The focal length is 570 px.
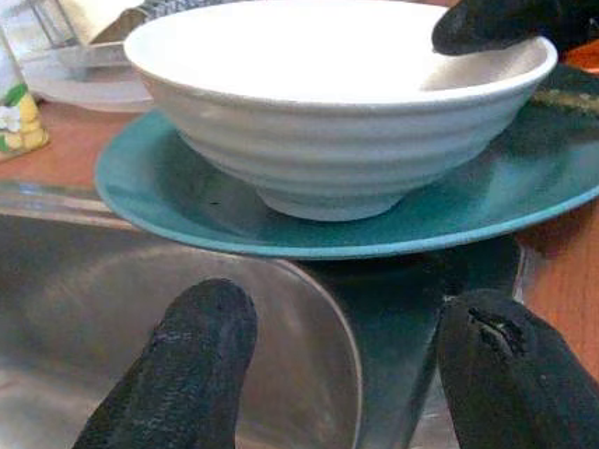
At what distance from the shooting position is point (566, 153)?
0.233 m

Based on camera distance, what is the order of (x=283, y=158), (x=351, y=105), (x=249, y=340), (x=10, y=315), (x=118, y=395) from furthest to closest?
(x=10, y=315) > (x=283, y=158) > (x=351, y=105) > (x=249, y=340) > (x=118, y=395)

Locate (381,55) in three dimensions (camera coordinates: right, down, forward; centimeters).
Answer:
(4.0, -8.2, 28.2)

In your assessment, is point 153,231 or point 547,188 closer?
point 153,231

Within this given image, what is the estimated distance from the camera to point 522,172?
24.2 cm

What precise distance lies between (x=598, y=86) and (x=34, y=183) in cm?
31.8

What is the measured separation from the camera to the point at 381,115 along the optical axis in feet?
0.504

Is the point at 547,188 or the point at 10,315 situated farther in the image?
the point at 10,315

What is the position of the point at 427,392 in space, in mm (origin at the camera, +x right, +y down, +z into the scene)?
(38, 50, 165)

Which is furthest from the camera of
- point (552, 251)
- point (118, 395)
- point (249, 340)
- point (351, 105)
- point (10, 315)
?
point (10, 315)

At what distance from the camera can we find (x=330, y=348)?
0.677 feet

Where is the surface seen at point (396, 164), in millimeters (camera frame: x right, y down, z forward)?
(30, -18, 175)

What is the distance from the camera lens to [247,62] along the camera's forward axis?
274 millimetres

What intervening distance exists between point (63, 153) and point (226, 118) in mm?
280

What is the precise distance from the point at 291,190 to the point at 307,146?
0.031 m

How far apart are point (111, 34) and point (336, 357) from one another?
0.420m

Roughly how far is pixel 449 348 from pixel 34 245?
298 millimetres

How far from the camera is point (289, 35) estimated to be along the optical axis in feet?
0.941

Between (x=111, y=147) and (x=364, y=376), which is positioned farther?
(x=111, y=147)

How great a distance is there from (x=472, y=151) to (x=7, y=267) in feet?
0.957

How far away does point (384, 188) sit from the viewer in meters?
0.192

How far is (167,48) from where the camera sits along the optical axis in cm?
24.2

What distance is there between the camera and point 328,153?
168mm
